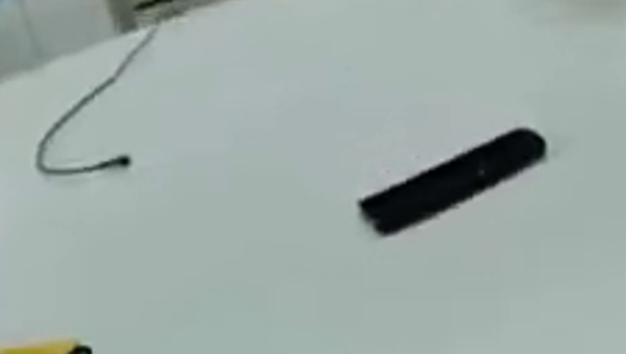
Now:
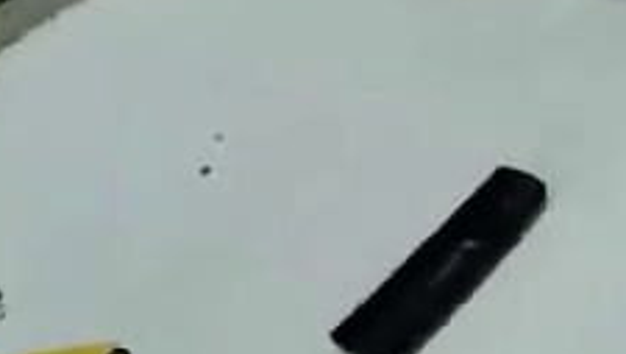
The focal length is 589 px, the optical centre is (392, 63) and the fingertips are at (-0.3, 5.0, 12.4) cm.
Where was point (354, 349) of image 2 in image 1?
[376, 216]
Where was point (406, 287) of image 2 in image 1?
[425, 185]
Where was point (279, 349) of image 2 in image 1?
[325, 240]
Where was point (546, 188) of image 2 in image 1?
[548, 145]
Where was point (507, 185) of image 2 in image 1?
[519, 138]
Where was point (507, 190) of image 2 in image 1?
[517, 141]
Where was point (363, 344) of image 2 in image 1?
[383, 212]
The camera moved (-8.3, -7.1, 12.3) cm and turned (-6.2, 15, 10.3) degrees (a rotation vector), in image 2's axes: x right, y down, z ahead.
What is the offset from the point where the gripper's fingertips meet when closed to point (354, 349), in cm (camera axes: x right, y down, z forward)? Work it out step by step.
Match in image 1: (376, 216)
Lens distortion: too large to triangulate
Estimated depth ≈ 27.0 cm
Right of the camera ≈ -1.9 cm
Down from the camera ≈ 14.3 cm
Offset = (right, down, depth) − fingertips = (-1.9, 14.3, 27.0) − (-0.3, 5.0, 12.4) = (-1.6, 9.3, 14.6) cm
Would the fingertips close on that exact spot? no
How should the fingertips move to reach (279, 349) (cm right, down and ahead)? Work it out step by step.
Match in image 1: (325, 240)
Lens distortion: too large to triangulate
Estimated depth ≈ 28.9 cm
Right of the camera ≈ -6.1 cm
Down from the camera ≈ 15.5 cm
Offset = (right, down, depth) − fingertips = (-6.1, 15.5, 28.9) − (-0.3, 5.0, 12.4) = (-5.8, 10.5, 16.5) cm
Would the fingertips close on that exact spot? no
